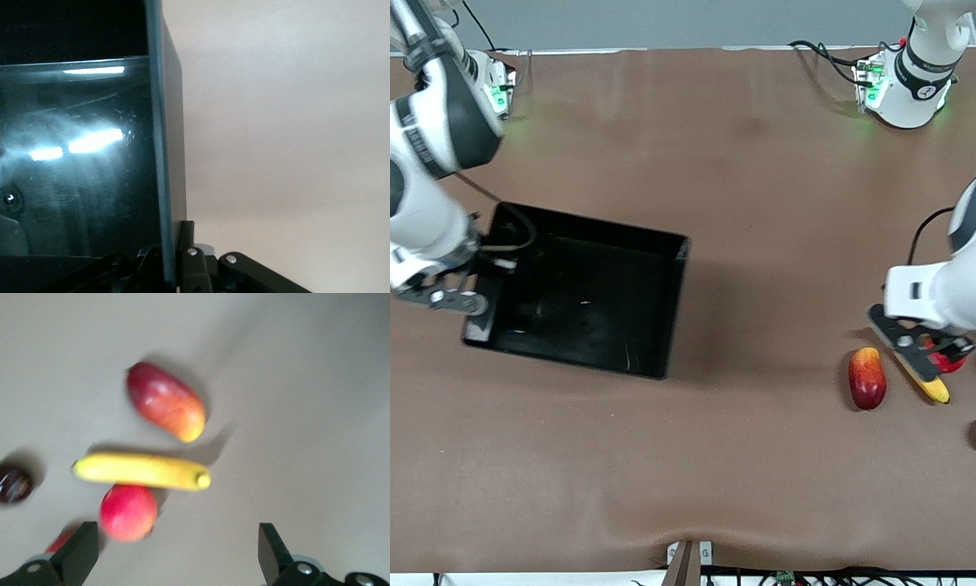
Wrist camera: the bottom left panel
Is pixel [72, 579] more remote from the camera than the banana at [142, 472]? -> nope
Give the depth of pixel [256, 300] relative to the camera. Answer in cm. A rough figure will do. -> ~34 cm
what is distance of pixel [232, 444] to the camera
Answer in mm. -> ~403 mm
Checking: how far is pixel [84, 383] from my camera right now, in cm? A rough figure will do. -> ~37 cm
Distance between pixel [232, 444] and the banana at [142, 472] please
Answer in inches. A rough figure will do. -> ~5 in
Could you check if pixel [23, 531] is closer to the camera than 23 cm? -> nope
